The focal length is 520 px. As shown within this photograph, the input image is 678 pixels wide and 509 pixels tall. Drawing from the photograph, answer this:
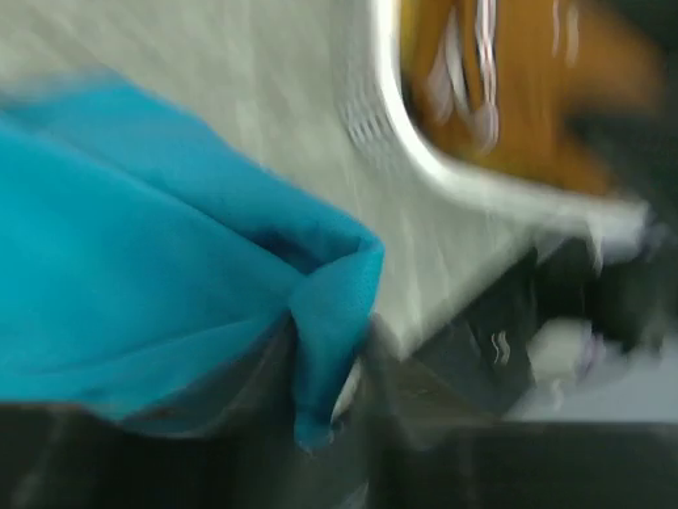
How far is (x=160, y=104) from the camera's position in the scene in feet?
0.93

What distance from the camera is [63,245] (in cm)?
24.4

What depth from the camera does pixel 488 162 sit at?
367 mm

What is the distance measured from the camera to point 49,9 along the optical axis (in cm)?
28.3

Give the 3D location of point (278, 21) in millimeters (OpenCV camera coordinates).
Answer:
(-42, -162, 358)

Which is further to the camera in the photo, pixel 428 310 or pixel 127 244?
pixel 428 310

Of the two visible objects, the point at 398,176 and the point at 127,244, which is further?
the point at 398,176

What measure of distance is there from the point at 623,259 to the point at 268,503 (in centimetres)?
42.0

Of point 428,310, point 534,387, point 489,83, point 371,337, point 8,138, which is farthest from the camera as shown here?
point 534,387

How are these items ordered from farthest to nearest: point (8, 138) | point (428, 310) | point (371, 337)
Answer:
point (428, 310) → point (8, 138) → point (371, 337)

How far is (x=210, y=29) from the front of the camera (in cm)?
33.2

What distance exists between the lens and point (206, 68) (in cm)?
33.0

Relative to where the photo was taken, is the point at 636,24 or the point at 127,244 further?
the point at 127,244

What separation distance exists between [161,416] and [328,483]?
13.10 inches

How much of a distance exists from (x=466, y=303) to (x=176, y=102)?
0.29m

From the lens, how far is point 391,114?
0.30m

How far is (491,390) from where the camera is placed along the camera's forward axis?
0.46 metres

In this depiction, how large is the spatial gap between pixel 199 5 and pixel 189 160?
12.7 cm

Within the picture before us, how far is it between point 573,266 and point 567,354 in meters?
0.09

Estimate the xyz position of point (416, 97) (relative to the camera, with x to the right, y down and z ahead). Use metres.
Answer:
(0.049, -0.100, 0.326)

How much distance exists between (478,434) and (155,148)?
259mm

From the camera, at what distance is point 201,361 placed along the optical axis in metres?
0.25

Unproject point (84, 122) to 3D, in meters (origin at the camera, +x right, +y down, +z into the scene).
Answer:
(-0.126, -0.065, 0.257)
